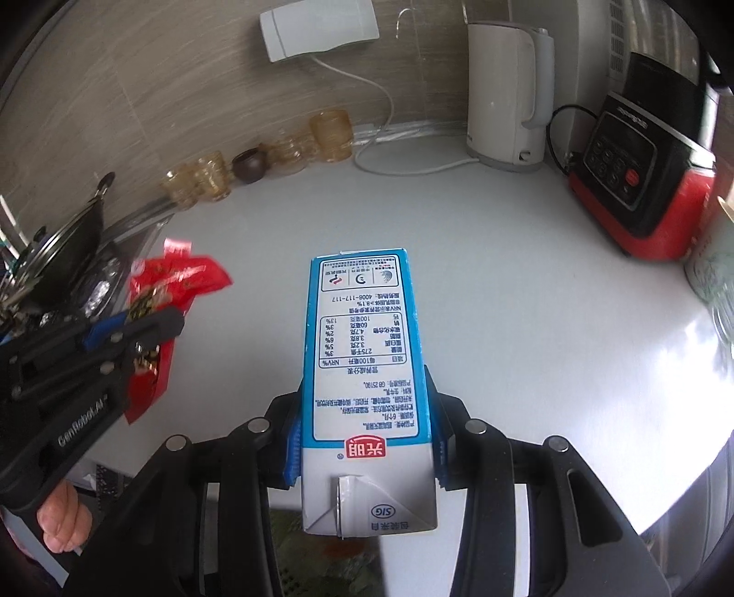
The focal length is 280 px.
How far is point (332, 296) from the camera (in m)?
0.104
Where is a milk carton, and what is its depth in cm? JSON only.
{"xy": [368, 457], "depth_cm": 7.3}
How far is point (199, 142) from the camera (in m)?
0.456
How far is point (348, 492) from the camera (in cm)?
6.7
